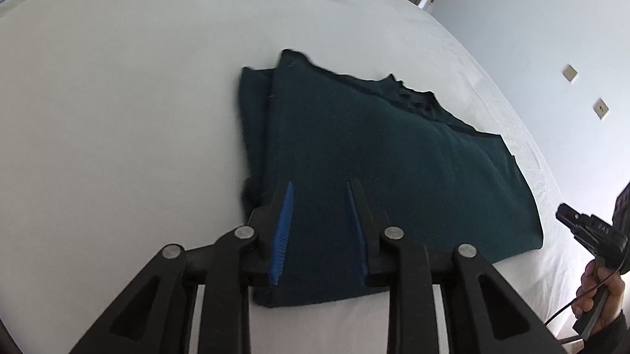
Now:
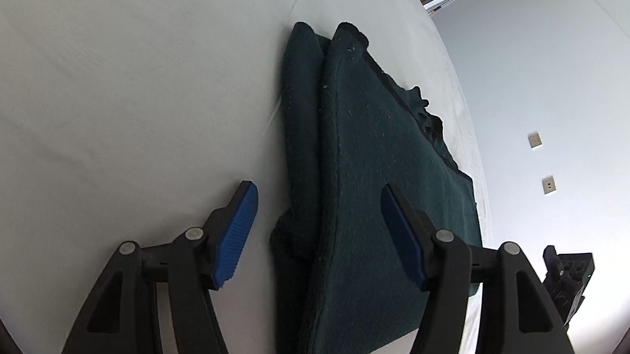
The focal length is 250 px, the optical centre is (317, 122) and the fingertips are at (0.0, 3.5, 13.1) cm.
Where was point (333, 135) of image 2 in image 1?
[279, 132]
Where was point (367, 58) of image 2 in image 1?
[314, 67]
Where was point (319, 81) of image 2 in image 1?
[266, 99]
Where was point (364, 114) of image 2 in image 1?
[314, 110]
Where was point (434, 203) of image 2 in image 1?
[423, 164]
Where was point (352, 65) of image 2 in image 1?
[297, 77]
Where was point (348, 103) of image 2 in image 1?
[294, 106]
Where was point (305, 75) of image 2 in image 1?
[253, 100]
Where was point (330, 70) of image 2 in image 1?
[274, 88]
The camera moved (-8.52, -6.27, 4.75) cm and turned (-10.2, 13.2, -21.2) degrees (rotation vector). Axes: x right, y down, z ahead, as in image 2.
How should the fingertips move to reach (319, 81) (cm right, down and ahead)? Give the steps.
In image 1: (266, 99)
Lens distortion: small
Corrected for the turn = (266, 99) rotated by (10.2, -13.2, 21.2) degrees = (222, 20)
Parallax in x = 222 - 319 = -97 px
Pixels from centre = 222 - 317 = -95 px
Depth = (focal length * move right - pixels from centre * move ahead) / parallax = (250 * (-8.52) - (-95) * 4.75) / (-97) = (-2130 - (-451.25)) / (-97) = -1678.75 / (-97) = 17.3 cm
Right of the camera = (x - centre x) * depth / focal length = (319 - 317) * 17.3 / 250 = 0.1 cm
Down from the camera = (y - centre y) * depth / focal length = (81 - 122) * 17.3 / 250 = -2.8 cm
Offset = (right, down, depth) - fingertips = (0.1, -2.8, 17.3) - (0.0, 3.5, 13.1) = (0.1, -6.3, 4.2) cm
If I closed now, would that point be between the fingertips? no
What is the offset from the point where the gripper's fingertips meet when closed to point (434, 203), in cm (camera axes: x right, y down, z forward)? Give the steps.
In image 1: (423, 164)
Lens distortion: too large to triangulate
Estimated depth ~ 24.2 cm
Right of the camera ~ 12.8 cm
Down from the camera ~ 8.9 cm
Offset = (right, down, depth) - fingertips = (12.8, 8.9, 24.2) - (0.0, 3.5, 13.1) = (12.8, 5.4, 11.1) cm
If I closed now, would that point be between the fingertips? no
